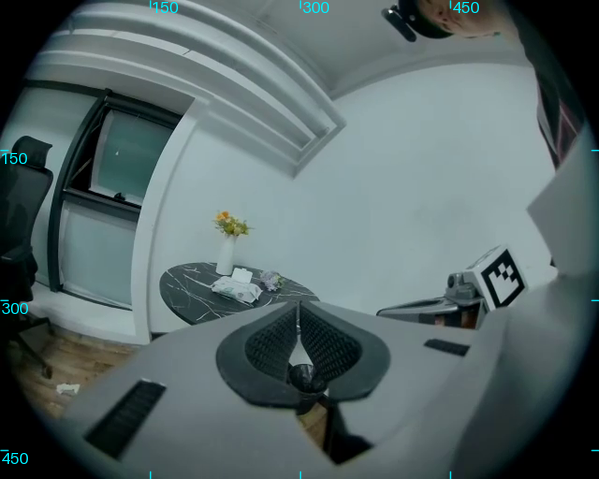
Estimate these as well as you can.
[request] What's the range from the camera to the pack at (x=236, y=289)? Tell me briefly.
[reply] The pack at (x=236, y=289) lies at roughly 52.0 cm from the camera.
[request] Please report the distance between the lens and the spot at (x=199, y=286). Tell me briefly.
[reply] Relative to the camera, the spot at (x=199, y=286) sits at a depth of 51.2 cm.
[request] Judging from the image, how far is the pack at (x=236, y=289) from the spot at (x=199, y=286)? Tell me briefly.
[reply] Straight-line distance, the pack at (x=236, y=289) to the spot at (x=199, y=286): 17.1 cm.
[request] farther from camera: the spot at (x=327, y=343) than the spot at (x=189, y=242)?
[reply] no
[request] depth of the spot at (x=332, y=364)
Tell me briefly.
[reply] The z-distance from the camera to the spot at (x=332, y=364) is 6.2 cm.
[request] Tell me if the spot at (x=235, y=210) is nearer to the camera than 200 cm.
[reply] yes
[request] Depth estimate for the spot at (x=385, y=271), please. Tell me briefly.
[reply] The spot at (x=385, y=271) has a depth from the camera of 62.6 cm.
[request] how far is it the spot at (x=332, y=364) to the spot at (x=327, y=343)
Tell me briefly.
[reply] distance from the spot at (x=332, y=364) to the spot at (x=327, y=343) is roughly 1.3 cm
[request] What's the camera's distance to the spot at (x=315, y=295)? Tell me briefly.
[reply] Seen from the camera, the spot at (x=315, y=295) lies at a depth of 79.6 cm.
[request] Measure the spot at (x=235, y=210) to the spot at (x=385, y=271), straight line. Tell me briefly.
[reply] Taking depth into account, the spot at (x=235, y=210) and the spot at (x=385, y=271) are 106.2 cm apart.
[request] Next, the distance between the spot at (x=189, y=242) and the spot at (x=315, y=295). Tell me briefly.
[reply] Measured in 3D, the distance from the spot at (x=189, y=242) to the spot at (x=315, y=295) is 90.3 cm.
